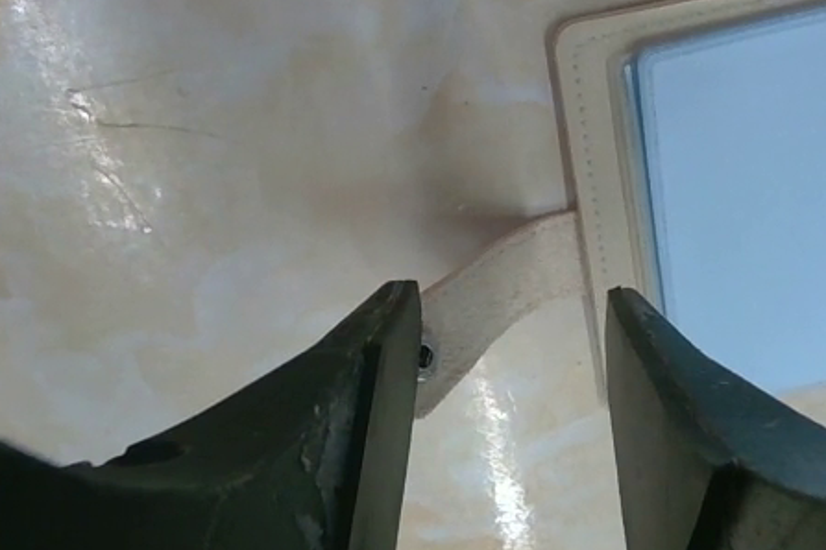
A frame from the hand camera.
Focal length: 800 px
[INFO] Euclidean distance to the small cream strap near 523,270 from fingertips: 3.0 centimeters
